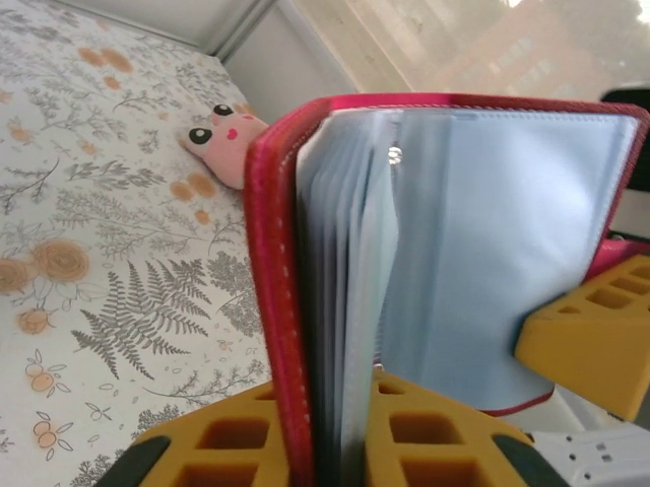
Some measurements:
### Can you estimate how far the spot at (22, 357) is from the spot at (540, 319)? Answer in inches.
I'd say 12.0 in.

### Can you estimate how far the spot at (94, 105) is from the spot at (66, 289)? Answer in inches.
I'd say 9.5 in.

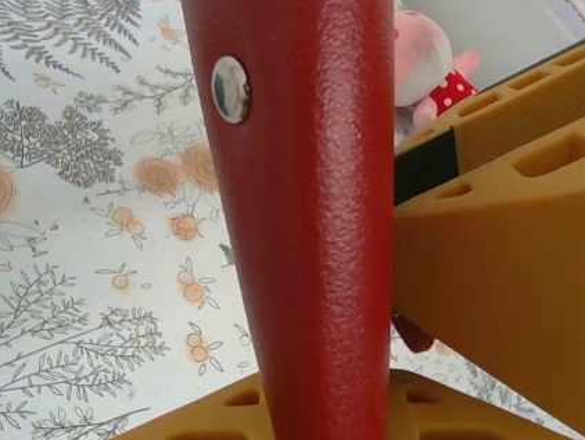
### Can you estimate how far the spot at (401, 311) is from the spot at (466, 297)? Answer in inches.
I'd say 0.6 in.

### Can you estimate how far the spot at (47, 250) is from the spot at (85, 306)? Answer in inches.
I'd say 1.4 in.

